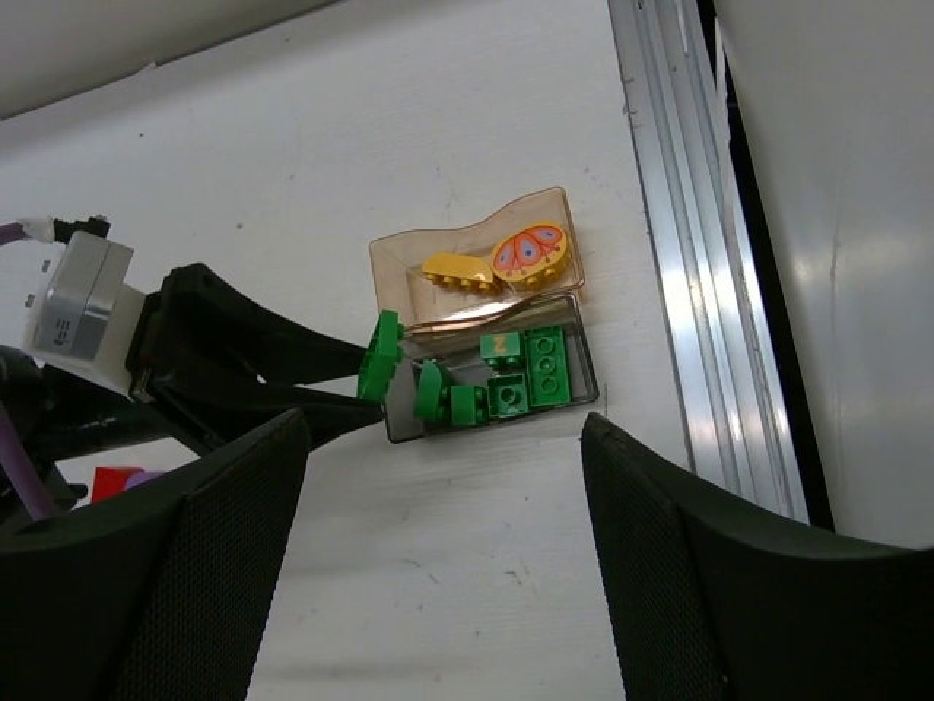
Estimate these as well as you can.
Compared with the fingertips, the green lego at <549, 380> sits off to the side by 7 cm to the right.
